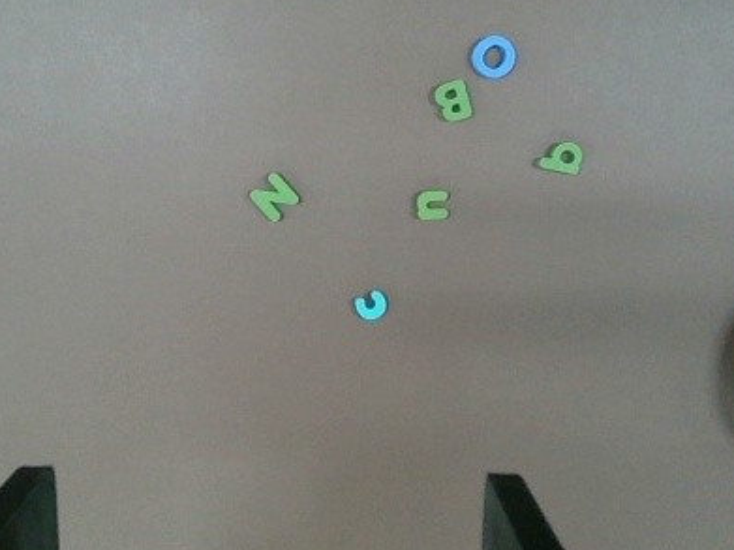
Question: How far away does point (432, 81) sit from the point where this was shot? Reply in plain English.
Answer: The distance between the lens and point (432, 81) is 58.2 cm.

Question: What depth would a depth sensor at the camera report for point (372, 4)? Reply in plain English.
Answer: In camera coordinates, point (372, 4) has a depth of 56.7 cm.

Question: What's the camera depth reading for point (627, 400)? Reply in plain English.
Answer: Point (627, 400) appears at a camera distance of 64.9 cm.

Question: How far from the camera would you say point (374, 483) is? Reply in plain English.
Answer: Point (374, 483) lies at roughly 65.5 cm from the camera.

